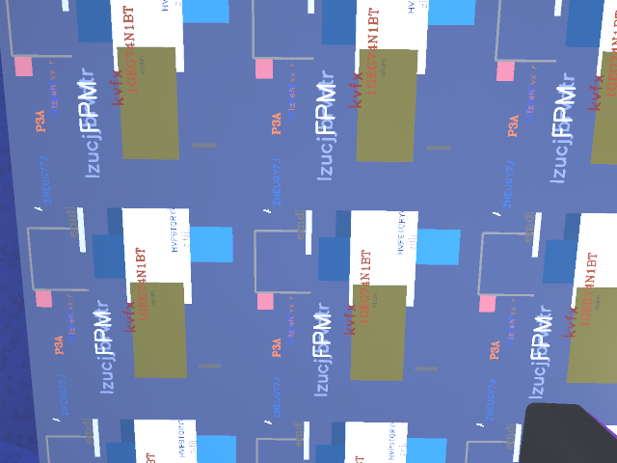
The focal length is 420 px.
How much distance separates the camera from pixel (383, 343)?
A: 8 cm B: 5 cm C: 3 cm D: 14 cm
D
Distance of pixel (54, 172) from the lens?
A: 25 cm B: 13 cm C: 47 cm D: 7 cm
B
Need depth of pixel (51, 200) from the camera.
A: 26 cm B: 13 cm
B
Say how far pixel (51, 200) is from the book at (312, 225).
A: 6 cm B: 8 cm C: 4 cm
B
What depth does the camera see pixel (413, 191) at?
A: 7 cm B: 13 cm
B
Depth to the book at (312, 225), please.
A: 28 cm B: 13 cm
B
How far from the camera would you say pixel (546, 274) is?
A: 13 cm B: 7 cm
A
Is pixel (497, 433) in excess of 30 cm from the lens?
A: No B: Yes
A
